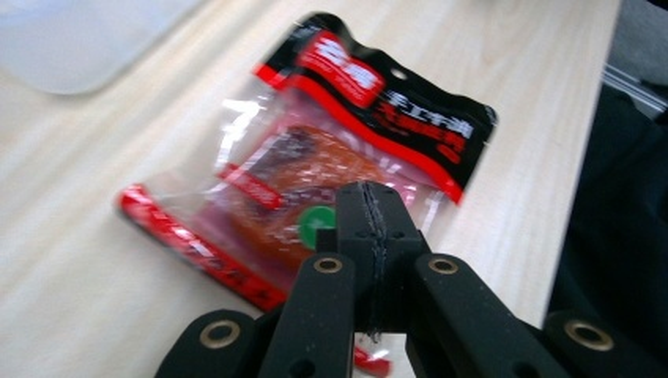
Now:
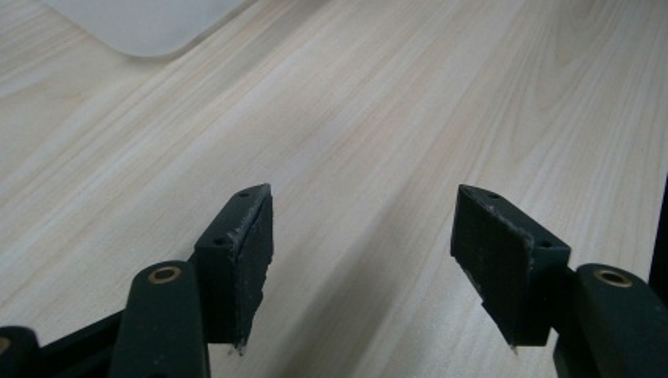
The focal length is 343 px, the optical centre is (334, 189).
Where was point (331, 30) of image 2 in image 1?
[261, 48]
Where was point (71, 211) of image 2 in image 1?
[8, 257]
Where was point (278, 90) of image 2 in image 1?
[209, 116]
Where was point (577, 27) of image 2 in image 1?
[504, 25]
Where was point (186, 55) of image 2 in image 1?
[116, 87]
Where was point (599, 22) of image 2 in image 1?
[525, 19]
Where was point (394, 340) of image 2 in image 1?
hidden
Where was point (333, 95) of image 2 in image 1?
[263, 116]
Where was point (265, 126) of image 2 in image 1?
[197, 154]
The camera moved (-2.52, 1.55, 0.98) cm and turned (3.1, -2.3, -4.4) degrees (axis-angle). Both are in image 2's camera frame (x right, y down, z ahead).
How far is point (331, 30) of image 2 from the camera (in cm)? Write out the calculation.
Match in image 1: (261, 48)
Lens distortion: small
Corrected for the turn = (261, 48) rotated by (-3.1, 2.3, 4.4) degrees = (287, 66)
Parallax in x = 287 - 331 = -44 px
Pixels from centre = 287 - 334 = -47 px
Depth = (focal length × move right - pixels from centre × move ahead) / parallax = (343 × (-2.52) - (-47) × 0.98) / (-44) = (-864.36 - (-46.06)) / (-44) = -818.3 / (-44) = 18.6 cm
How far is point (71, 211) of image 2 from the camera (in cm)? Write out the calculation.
Match in image 1: (8, 257)
Lens distortion: small
Corrected for the turn = (8, 257) rotated by (-3.1, 2.3, 4.4) degrees = (25, 249)
Parallax in x = 25 - 71 = -46 px
Pixels from centre = 25 - 334 = -309 px
Depth = (focal length × move right - pixels from centre × move ahead) / parallax = (343 × (-2.52) - (-309) × 0.98) / (-46) = (-864.36 - (-302.82)) / (-46) = -561.54 / (-46) = 12.2 cm
